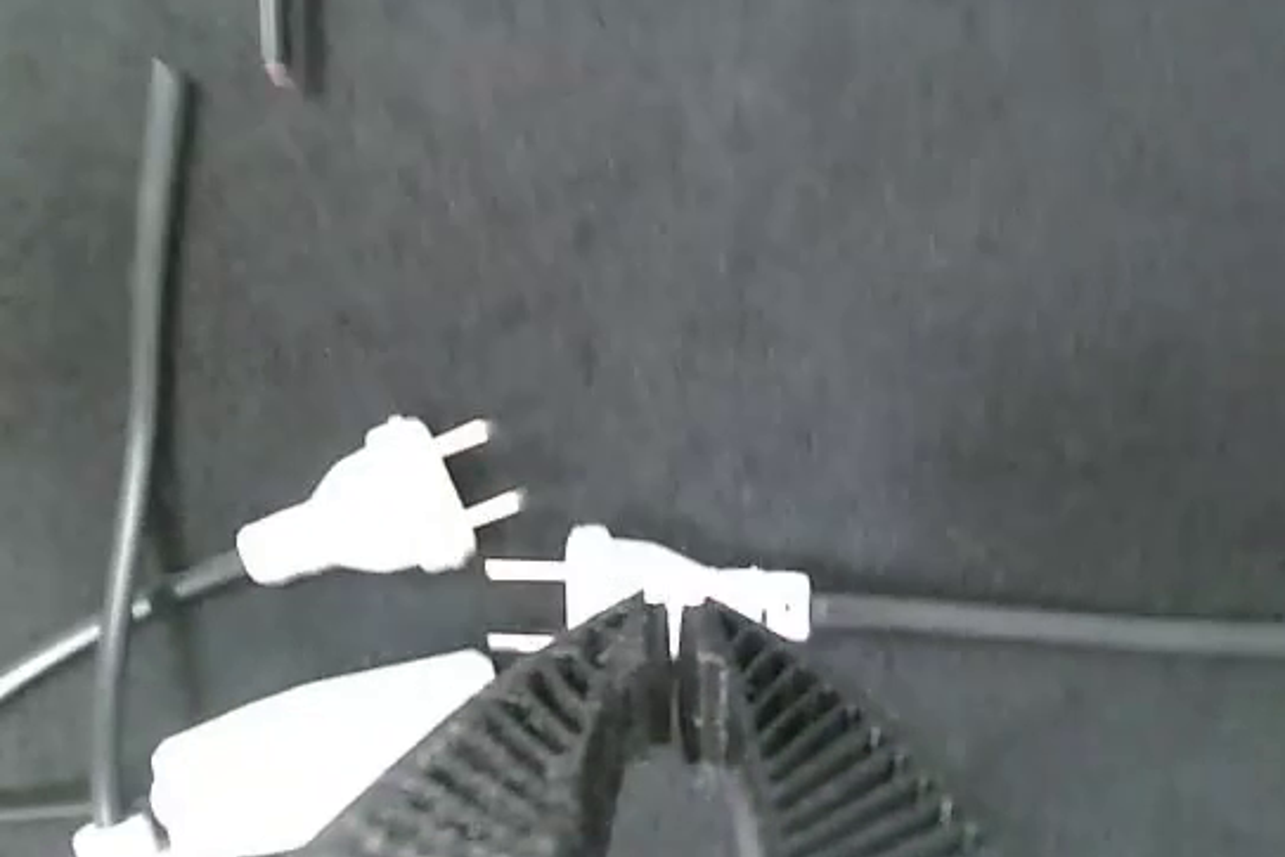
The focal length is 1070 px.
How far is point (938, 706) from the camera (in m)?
0.177
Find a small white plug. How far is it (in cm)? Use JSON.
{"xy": [386, 512], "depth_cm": 17.8}
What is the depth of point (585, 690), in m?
0.112
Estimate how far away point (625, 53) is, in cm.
17.4
